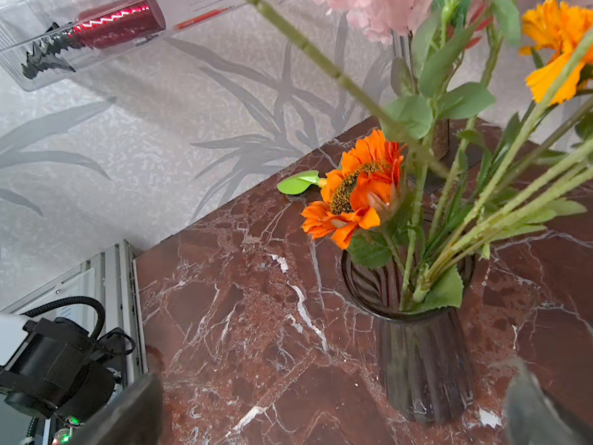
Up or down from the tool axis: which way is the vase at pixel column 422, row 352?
Move down.
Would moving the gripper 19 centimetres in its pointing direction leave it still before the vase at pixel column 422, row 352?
nope
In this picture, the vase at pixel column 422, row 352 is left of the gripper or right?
I'm going with right.
